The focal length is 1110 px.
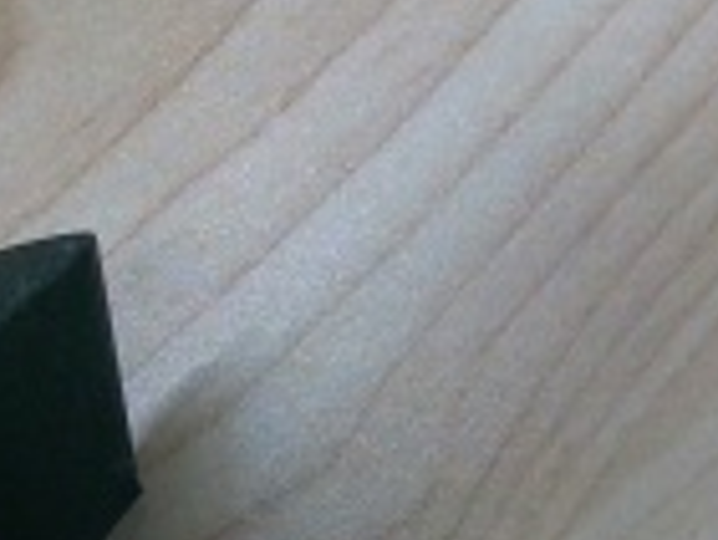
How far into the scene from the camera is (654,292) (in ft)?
0.328

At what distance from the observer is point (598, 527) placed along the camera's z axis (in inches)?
3.62

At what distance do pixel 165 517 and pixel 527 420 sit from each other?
3.2cm

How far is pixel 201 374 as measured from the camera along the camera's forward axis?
0.104 metres

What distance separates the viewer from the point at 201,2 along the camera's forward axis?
12.1 cm

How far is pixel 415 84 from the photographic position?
0.113 metres

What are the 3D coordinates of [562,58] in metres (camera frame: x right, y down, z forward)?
(0.021, -0.022, 0.112)

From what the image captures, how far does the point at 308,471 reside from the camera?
98 mm

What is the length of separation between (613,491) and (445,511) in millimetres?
15

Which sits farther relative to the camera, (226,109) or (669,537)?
(226,109)

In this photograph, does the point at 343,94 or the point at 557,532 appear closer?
the point at 557,532

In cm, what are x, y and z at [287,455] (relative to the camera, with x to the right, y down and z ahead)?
(-0.6, 1.6, 9.9)

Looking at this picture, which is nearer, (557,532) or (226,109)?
(557,532)

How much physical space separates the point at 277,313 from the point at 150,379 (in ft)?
0.041

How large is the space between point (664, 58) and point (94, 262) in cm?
6.0

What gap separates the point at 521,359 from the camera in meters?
0.099

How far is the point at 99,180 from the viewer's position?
0.114m

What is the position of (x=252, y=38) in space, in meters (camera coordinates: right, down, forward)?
(-0.010, -0.024, 0.119)

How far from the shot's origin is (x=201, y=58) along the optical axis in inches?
4.66

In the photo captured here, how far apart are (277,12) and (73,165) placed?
26 millimetres

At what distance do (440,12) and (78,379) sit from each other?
57mm
